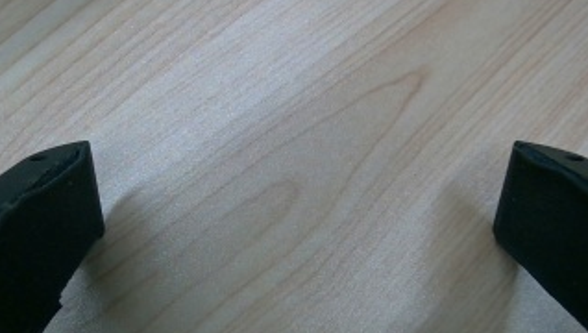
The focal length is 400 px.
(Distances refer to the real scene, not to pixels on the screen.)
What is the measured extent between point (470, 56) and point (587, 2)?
1.84 inches

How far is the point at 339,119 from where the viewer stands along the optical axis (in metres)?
0.110

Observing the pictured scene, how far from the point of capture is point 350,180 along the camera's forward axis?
10.4cm

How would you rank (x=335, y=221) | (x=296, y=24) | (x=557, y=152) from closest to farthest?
(x=557, y=152), (x=335, y=221), (x=296, y=24)

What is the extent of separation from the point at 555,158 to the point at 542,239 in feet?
0.050

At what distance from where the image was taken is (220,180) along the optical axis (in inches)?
4.00

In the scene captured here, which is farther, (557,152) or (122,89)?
(122,89)

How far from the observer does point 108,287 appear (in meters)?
0.090

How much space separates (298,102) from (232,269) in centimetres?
4.8

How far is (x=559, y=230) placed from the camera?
73mm

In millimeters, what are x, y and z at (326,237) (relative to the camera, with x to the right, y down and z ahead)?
(8, 17, 98)

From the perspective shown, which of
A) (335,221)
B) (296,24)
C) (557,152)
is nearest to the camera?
(557,152)

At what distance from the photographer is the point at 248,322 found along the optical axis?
0.090 metres

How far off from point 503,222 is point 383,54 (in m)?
0.056

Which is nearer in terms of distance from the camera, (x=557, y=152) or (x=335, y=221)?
(x=557, y=152)

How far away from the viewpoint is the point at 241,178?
10.2cm

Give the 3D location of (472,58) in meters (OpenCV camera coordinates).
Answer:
(0.052, -0.032, 0.121)

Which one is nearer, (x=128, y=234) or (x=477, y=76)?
(x=128, y=234)

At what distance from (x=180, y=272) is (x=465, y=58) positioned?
0.100m

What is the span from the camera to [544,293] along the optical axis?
0.097 m

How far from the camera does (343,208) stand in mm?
101

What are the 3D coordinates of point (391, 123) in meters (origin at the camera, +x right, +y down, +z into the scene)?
(0.026, -0.012, 0.111)

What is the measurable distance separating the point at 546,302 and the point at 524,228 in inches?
1.10
